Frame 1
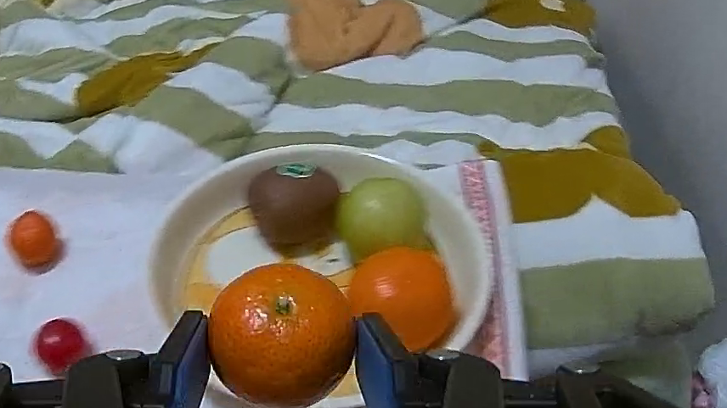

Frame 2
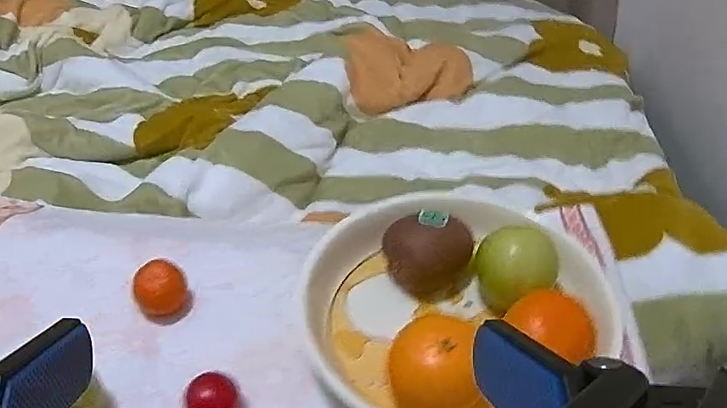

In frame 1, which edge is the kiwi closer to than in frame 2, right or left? left
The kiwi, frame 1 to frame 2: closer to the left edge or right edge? right edge
